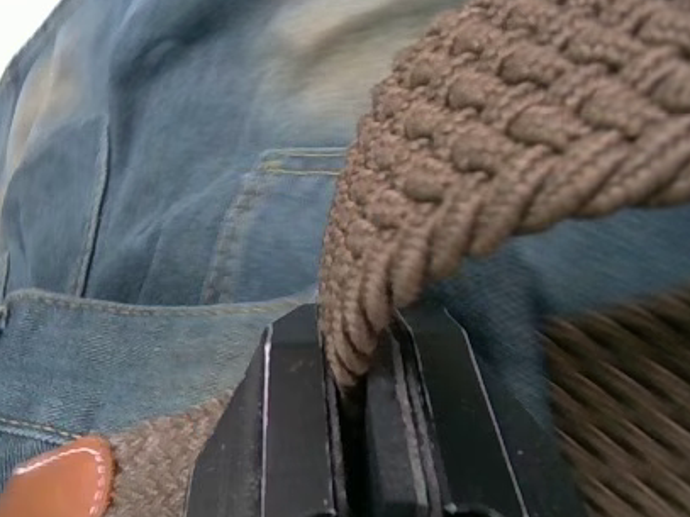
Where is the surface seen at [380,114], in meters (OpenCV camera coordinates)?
(0.004, -0.016, 0.076)

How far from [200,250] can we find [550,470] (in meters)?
0.10

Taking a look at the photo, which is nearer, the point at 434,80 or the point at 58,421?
the point at 434,80

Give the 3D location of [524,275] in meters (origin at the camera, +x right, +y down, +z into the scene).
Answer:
(0.026, 0.003, 0.095)

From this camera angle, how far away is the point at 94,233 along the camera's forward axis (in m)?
0.20

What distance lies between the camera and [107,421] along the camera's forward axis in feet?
0.42

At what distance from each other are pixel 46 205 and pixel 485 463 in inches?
8.77

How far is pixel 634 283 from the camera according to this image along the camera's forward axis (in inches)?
3.49

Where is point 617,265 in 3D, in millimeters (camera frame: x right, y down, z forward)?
(37, 1, 90)

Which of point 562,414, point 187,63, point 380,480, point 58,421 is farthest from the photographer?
point 187,63

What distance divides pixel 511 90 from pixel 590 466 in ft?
0.15

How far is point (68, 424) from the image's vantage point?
136 millimetres

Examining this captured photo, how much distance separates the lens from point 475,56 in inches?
2.69

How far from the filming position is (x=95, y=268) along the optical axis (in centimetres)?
18.2

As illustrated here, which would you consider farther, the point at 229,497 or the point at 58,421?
the point at 58,421

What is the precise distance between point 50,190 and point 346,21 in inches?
5.68

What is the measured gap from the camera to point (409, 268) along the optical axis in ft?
0.20

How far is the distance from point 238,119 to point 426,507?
0.14 metres

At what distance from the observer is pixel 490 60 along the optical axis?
6.7 centimetres

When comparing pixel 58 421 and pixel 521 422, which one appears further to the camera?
pixel 58 421

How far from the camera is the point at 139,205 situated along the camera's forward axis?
7.41 inches

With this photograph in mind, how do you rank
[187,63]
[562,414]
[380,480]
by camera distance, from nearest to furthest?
[380,480] < [562,414] < [187,63]
